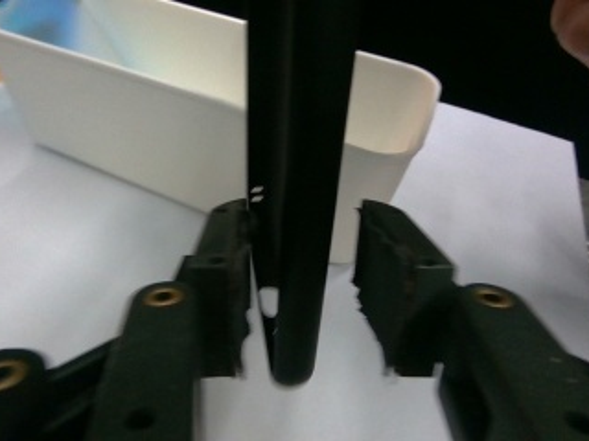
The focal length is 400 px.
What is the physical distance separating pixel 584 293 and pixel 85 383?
30.5cm

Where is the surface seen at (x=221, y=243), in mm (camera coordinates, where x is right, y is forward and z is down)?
(-15, 83, 5)

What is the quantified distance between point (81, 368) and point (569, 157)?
1.414 ft

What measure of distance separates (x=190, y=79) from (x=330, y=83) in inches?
10.58

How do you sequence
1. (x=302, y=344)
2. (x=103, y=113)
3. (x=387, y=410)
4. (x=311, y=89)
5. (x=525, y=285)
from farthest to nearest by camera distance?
(x=525, y=285) > (x=103, y=113) > (x=387, y=410) > (x=302, y=344) > (x=311, y=89)

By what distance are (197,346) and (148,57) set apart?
29.8cm

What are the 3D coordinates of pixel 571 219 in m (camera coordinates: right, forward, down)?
(0.211, 0.320, -0.001)

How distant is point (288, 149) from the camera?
68mm

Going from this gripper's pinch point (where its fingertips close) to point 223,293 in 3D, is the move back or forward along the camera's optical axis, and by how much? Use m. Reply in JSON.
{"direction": "back", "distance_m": 0.040}

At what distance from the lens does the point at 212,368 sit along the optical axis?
0.259ft

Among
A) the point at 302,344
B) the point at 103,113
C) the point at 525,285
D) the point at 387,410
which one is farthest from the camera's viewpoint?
the point at 525,285

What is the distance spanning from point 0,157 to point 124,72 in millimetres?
153

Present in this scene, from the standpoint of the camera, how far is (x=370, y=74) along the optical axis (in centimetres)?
25.5

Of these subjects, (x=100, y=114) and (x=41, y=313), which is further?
(x=100, y=114)

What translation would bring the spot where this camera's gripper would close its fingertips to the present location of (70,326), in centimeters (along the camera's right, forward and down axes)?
(-12.1, 9.0, 4.9)

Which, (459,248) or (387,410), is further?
(459,248)

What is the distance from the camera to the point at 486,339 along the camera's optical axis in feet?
0.206

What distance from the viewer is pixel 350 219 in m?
0.219

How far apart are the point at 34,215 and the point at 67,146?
0.057m

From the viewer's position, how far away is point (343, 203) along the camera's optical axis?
0.210 metres

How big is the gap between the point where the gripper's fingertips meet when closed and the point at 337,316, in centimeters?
13.0

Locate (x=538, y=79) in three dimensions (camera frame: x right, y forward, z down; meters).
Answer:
(0.402, 0.686, -0.233)

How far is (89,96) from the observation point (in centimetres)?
22.7

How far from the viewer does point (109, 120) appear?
0.235 meters

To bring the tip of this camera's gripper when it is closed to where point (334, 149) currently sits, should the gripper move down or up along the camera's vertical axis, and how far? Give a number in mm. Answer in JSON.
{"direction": "up", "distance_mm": 19}

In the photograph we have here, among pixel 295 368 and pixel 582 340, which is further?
pixel 582 340

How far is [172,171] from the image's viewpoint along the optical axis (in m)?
0.247
